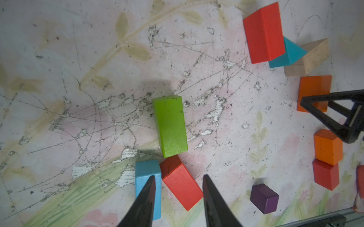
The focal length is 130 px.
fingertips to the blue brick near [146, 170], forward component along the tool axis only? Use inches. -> 1.6in
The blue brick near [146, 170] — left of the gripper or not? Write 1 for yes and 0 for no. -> 1
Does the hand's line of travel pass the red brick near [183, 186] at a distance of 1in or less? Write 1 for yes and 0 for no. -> 0
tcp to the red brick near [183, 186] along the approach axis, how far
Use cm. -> 3.7cm
